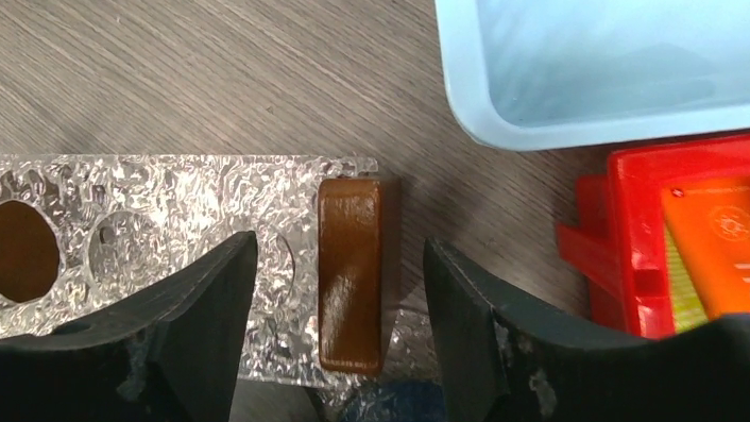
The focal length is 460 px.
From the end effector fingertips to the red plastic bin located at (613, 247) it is 8.3 cm.
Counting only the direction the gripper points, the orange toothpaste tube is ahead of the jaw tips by 1.8 cm.
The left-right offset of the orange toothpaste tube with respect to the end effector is 14.6 cm to the right.
